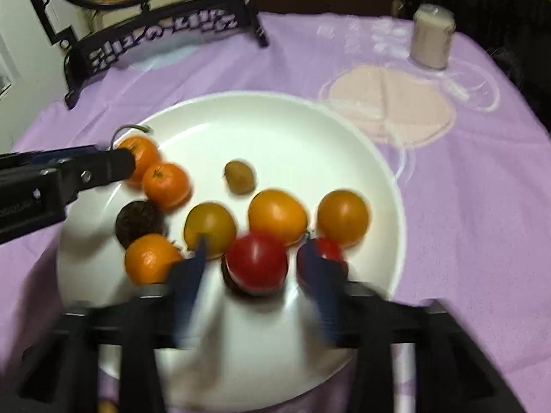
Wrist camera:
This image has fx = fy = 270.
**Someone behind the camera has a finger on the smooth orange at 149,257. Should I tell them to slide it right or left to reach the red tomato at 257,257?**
right

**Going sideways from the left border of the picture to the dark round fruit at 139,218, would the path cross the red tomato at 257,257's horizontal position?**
no

